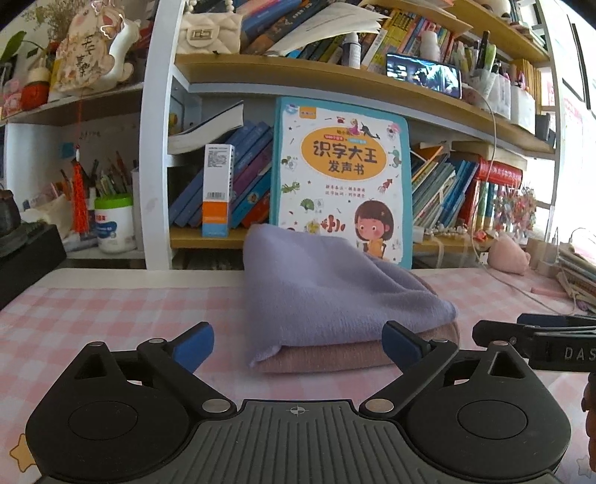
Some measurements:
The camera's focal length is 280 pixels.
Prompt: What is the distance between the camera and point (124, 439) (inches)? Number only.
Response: 1.7

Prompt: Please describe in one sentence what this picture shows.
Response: A black gripper is positioned before folded cloths on a table with a checked covering, with shelves full of books and assorted items behind them.

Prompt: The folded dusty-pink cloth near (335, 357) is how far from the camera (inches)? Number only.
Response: 8.0

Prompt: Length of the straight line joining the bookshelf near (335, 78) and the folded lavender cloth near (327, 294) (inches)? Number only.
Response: 14.1

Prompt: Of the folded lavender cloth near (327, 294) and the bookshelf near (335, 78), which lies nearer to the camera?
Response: folded lavender cloth

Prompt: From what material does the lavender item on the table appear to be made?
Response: Soft fabric

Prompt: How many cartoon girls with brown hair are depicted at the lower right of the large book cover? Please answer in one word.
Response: One

